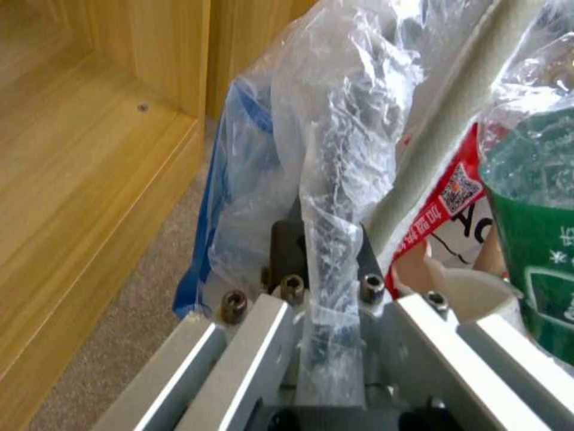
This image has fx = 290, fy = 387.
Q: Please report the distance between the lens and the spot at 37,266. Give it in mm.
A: Its depth is about 292 millimetres.
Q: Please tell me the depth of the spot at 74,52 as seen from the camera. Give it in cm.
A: 43.0 centimetres from the camera.
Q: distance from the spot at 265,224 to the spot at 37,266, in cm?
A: 27.8 centimetres or so.
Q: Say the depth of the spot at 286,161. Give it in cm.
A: 14.6 centimetres or so.
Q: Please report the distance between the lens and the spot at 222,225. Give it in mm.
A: Roughly 174 millimetres from the viewpoint.
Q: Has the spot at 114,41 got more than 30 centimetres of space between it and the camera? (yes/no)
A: yes
